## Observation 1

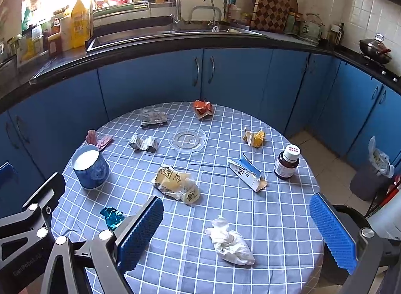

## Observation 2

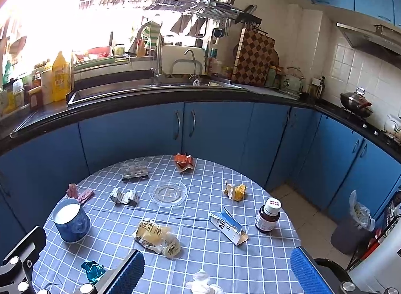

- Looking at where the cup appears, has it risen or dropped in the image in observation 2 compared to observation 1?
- Dropped.
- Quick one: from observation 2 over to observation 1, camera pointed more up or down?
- Down.
